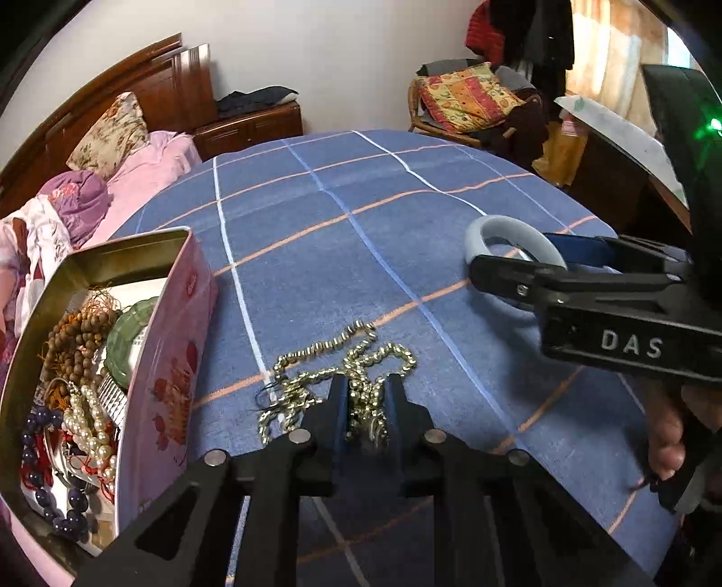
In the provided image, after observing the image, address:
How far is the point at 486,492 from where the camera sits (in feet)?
0.198

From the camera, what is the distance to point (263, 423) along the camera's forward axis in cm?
11.6

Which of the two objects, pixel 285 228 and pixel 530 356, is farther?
pixel 285 228

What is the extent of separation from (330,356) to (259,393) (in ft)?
0.133

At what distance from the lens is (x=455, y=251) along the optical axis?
7.10 inches

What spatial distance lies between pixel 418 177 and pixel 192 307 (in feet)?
0.732

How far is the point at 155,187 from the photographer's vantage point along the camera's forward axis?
24.75 inches

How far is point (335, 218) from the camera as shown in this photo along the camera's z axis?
0.199 metres

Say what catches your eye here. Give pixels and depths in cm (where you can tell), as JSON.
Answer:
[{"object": "gold bead necklace", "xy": [334, 366]}, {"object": "blue checked tablecloth", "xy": [361, 217], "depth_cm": 20.0}, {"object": "pink tin", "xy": [167, 361], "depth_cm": 10.4}, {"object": "bangle", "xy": [515, 239]}]

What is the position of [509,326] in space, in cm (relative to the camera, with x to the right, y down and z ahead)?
(8.5, 0.9, 14.7)

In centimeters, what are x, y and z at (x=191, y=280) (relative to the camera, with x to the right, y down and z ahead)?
(-9.4, -1.7, 13.1)

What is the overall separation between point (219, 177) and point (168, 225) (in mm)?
82

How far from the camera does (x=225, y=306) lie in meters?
0.158

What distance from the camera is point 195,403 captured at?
0.394 ft

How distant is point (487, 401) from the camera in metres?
0.121

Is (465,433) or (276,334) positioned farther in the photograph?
(276,334)

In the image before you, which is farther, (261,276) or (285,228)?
(285,228)

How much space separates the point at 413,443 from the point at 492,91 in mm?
1356
